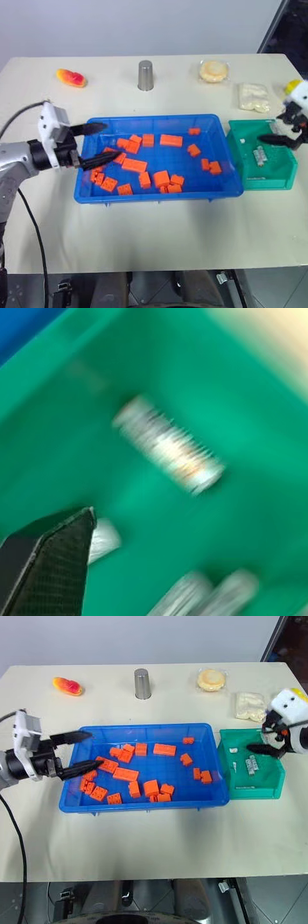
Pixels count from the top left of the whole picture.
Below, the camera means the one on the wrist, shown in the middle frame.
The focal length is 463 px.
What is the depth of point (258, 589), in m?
0.207
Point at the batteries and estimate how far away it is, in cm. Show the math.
Position in the image: (167, 447)
Endpoints: (123, 409), (213, 484)
Size in pixels = sqrt((213 - 123)**2 + (484 - 409)**2) = 117 px
Actual size ~ 5.3 cm
Distance = focal length * actual size / size in pixels = 463 * 5.3 / 117 = 21.0 cm
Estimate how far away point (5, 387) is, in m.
0.122
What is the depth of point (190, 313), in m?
0.143
